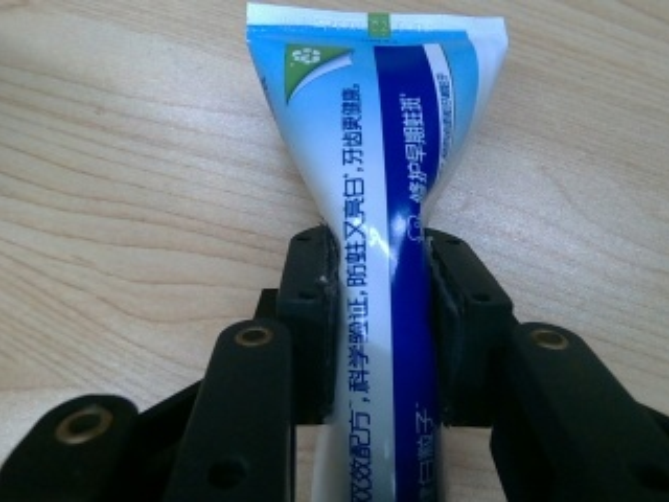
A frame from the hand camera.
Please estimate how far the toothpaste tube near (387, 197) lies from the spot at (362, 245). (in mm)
10
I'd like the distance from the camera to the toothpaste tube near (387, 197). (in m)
0.081
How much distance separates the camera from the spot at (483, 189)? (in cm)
12.3
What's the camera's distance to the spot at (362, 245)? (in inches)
3.2
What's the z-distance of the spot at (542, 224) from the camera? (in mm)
121
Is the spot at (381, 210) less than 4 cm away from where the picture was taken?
Nope.
